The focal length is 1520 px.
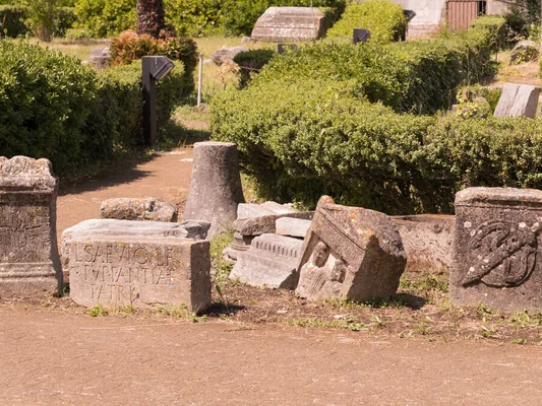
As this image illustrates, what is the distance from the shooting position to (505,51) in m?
42.5

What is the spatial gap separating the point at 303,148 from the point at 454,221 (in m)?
3.13

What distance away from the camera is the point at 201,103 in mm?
32922

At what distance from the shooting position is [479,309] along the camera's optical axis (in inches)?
429

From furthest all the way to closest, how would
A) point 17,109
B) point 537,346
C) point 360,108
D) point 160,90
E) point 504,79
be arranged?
1. point 504,79
2. point 160,90
3. point 17,109
4. point 360,108
5. point 537,346

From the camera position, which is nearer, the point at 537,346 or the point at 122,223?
the point at 537,346

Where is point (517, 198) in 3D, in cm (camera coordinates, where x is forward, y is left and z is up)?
(1060, -171, 3)

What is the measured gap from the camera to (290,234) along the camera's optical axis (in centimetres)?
1310

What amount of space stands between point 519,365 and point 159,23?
24008mm

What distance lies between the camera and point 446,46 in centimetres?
3147

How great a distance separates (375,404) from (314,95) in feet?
29.7

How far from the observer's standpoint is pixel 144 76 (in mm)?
25339

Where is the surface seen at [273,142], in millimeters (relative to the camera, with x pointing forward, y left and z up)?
(15616, -21, 620)

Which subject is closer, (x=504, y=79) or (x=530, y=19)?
(x=504, y=79)

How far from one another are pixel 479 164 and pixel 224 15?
3872cm

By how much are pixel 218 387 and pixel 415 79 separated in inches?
693

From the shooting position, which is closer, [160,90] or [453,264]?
[453,264]

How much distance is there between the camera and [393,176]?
14162 mm

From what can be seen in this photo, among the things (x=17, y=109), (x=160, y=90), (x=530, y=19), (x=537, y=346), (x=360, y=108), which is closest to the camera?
(x=537, y=346)

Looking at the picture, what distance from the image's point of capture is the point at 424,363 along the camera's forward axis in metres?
9.17

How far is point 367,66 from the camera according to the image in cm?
2182

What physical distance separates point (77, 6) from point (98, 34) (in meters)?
1.17

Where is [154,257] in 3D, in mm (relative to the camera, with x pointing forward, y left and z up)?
(10739, 825, -384)
